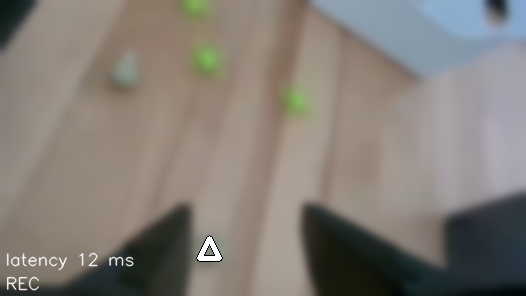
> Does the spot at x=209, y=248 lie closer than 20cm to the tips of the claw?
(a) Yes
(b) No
a
